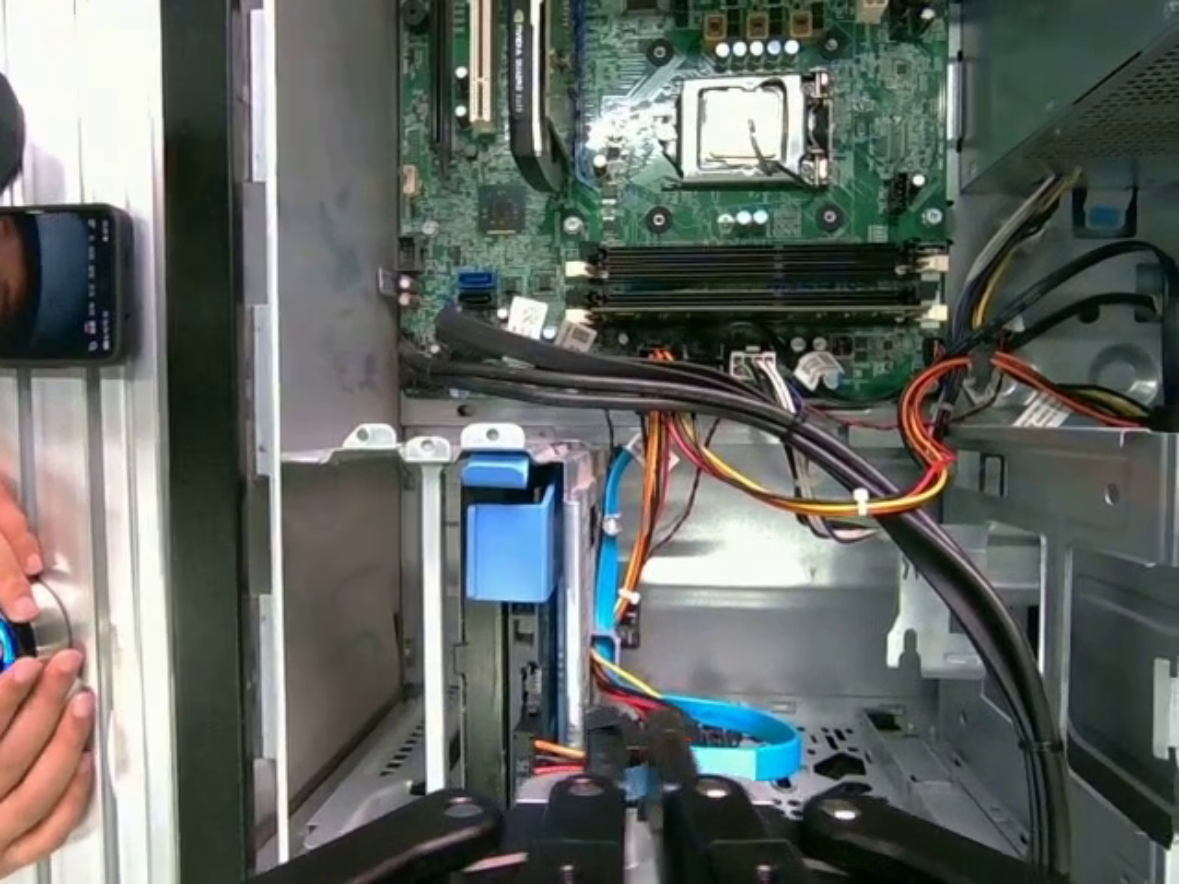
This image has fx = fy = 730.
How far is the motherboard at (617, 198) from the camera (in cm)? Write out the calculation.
Physical span ~ 24.3 cm
Edge pixels: (400, 198), (945, 198)
Apparent span = 945 - 400 = 545 px
Distance from the camera = focal length * physical span / apparent span = 730 * 24.3 / 545 = 32.5 cm
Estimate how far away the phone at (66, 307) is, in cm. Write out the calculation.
Physical span ~ 7.9 cm
Edge pixels: (66, 205), (66, 365)
Apparent span = 365 - 205 = 160 px
Distance from the camera = focal length * physical span / apparent span = 730 * 7.9 / 160 = 36.0 cm
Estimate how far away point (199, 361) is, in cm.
18.4
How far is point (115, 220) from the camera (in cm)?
35.5
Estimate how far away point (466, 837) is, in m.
0.10
